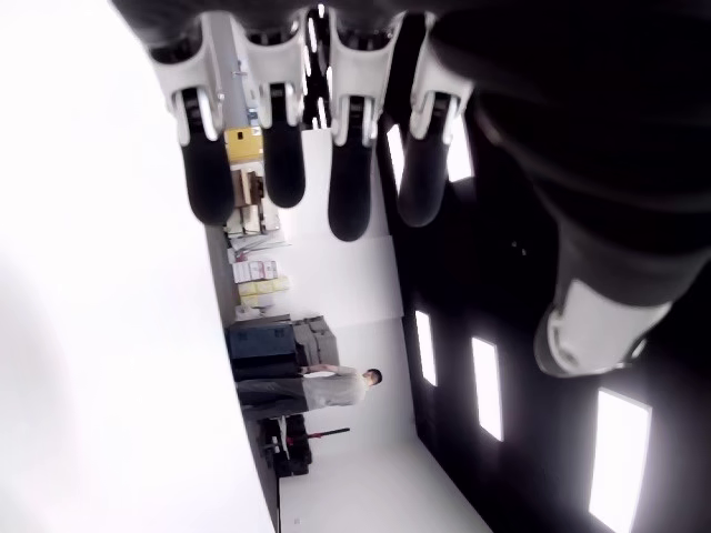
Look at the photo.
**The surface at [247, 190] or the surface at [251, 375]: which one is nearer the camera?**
surface at [251, 375]

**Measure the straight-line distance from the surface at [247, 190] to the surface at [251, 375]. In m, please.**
3.17

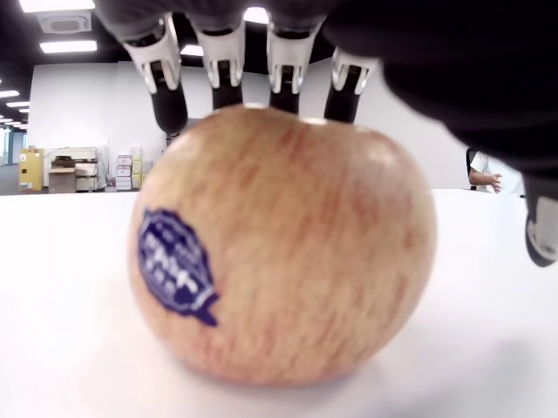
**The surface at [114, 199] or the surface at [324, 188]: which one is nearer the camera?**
surface at [324, 188]

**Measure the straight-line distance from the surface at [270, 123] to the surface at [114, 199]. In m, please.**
0.43

